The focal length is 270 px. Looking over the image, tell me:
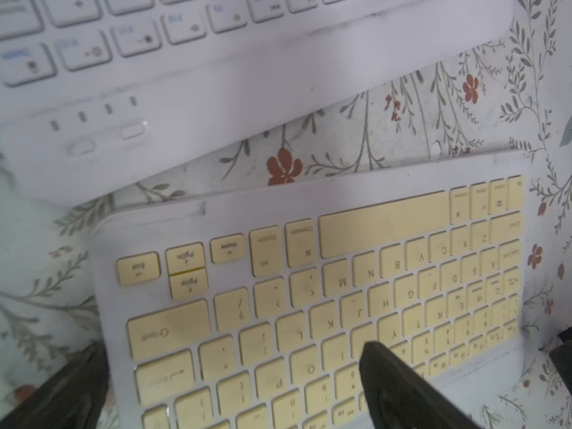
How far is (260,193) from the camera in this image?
104 millimetres

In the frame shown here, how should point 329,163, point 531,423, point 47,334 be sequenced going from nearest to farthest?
point 47,334, point 329,163, point 531,423

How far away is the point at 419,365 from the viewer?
162 millimetres

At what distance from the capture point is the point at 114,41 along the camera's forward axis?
7.3 centimetres

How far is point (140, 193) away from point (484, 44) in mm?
186

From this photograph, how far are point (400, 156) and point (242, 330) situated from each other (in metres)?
0.104

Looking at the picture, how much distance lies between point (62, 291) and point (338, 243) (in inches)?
4.16

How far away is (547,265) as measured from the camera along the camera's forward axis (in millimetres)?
213

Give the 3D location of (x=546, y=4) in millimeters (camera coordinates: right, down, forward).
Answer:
(148, -114, 179)

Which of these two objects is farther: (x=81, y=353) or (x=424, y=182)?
(x=424, y=182)

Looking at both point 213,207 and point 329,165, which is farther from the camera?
point 329,165

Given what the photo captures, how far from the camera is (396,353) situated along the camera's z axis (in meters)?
0.152

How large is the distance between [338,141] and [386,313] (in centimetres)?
8.4

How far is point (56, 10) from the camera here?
0.215 ft

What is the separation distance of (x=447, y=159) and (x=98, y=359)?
175mm

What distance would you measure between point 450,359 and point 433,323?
29mm

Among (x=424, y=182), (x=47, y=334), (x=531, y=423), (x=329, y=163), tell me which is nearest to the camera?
(x=47, y=334)

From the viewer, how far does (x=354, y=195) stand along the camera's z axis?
127mm

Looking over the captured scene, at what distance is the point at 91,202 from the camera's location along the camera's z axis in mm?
76

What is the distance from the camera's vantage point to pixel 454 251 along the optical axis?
165mm

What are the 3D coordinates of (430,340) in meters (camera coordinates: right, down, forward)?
(0.076, 0.064, 0.164)

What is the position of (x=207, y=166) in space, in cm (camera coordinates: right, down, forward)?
(-2.9, -1.6, 9.3)
